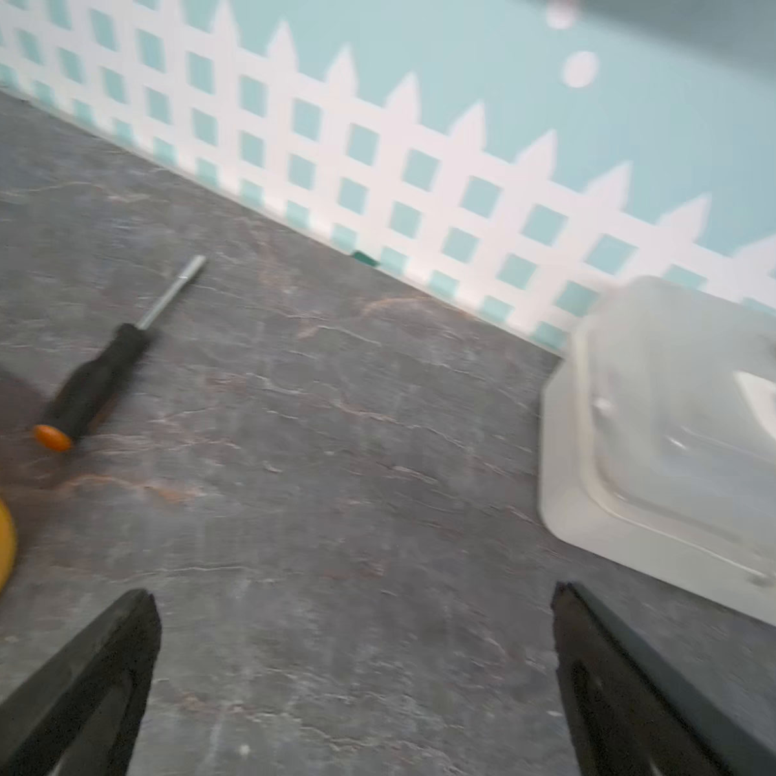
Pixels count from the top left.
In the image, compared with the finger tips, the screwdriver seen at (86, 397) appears higher.
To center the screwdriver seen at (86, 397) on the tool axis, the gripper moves 17.5 cm to the left and 5.1 cm down.
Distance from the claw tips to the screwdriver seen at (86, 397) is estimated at 25.8 cm.
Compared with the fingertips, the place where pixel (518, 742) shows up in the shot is lower.
